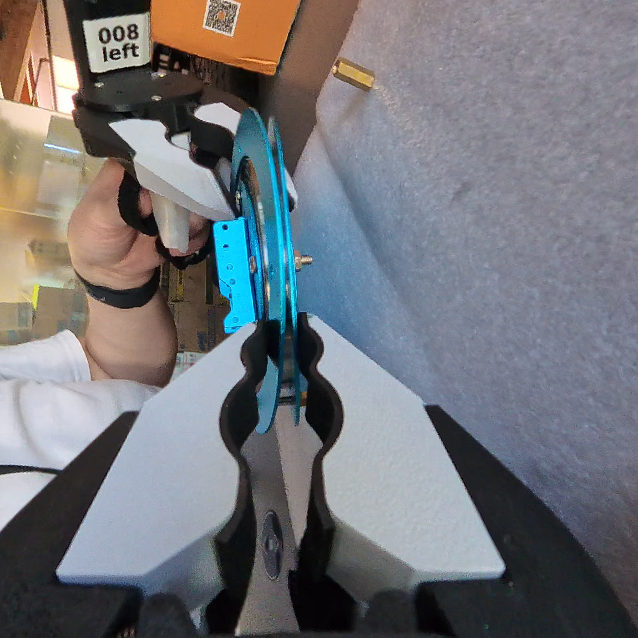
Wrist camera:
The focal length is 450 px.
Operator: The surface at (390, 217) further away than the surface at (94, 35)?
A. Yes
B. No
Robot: B
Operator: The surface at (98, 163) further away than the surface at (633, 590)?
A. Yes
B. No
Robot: A
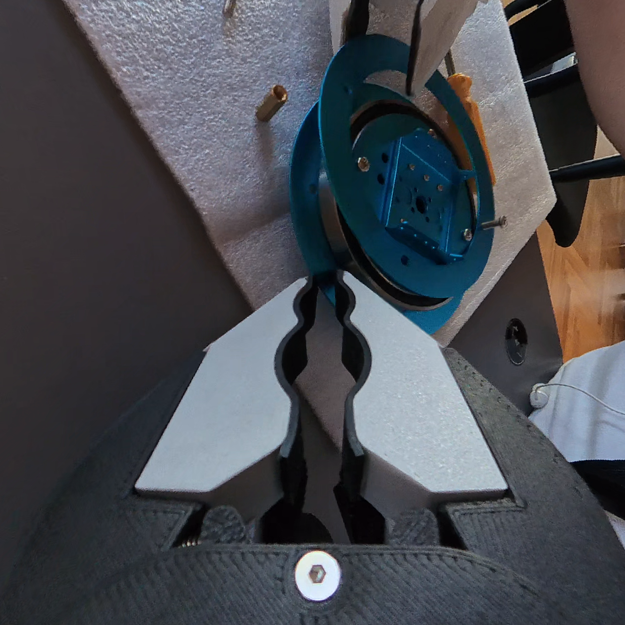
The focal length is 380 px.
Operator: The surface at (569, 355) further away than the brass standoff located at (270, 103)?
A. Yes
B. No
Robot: A
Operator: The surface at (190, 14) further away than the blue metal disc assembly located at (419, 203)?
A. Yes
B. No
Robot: B
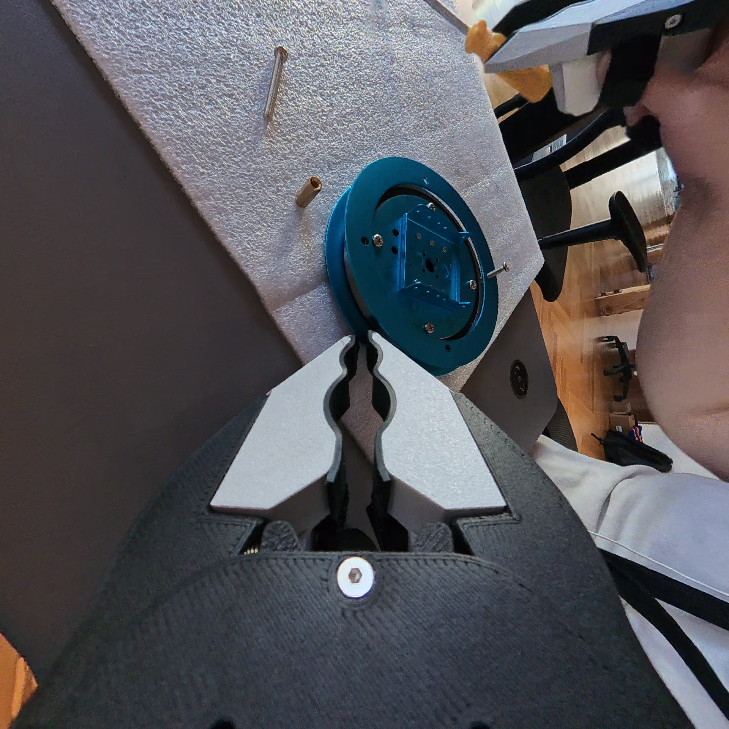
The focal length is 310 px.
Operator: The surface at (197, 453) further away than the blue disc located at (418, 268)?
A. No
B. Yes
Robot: A
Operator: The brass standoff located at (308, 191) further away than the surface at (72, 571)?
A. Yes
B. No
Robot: A
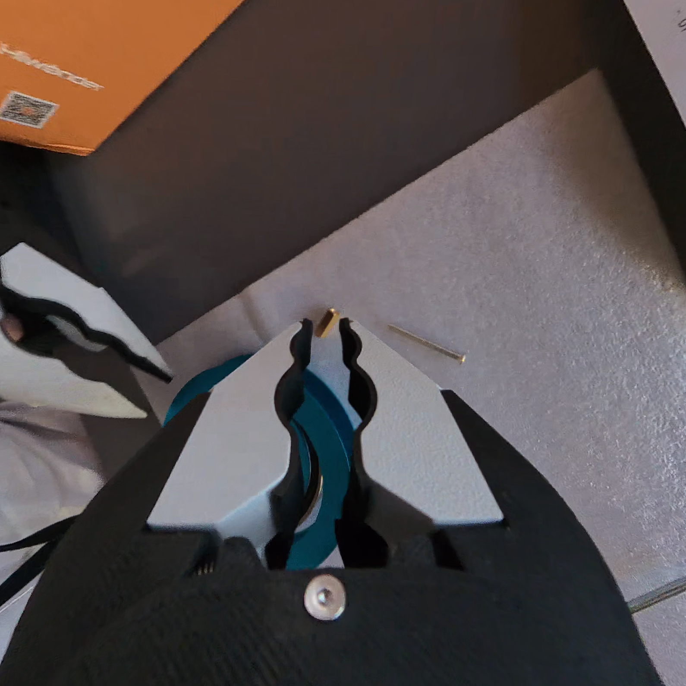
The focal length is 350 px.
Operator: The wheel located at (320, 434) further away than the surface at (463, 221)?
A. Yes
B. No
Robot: A
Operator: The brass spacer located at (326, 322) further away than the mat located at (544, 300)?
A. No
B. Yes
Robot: B
